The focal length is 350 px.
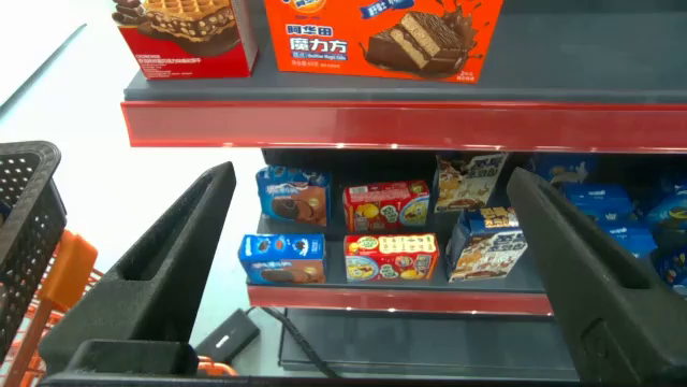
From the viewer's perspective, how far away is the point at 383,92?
0.294 m

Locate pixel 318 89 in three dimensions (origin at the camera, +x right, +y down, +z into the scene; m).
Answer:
(-0.021, -0.091, 0.296)

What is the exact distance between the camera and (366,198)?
2.021 ft

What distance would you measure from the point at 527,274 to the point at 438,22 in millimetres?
485

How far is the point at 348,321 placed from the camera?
954 mm

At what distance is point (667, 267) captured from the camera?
610 mm

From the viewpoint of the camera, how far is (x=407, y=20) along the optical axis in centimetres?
26.2

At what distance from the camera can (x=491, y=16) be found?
0.827 feet

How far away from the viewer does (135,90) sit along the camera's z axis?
29.5 centimetres

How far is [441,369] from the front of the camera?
0.876 meters

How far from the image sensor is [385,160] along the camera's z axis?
691mm

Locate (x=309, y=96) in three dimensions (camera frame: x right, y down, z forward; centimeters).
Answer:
(-2.8, -8.6, 29.7)

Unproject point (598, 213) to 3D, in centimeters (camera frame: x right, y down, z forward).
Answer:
(41.4, 2.4, 56.3)
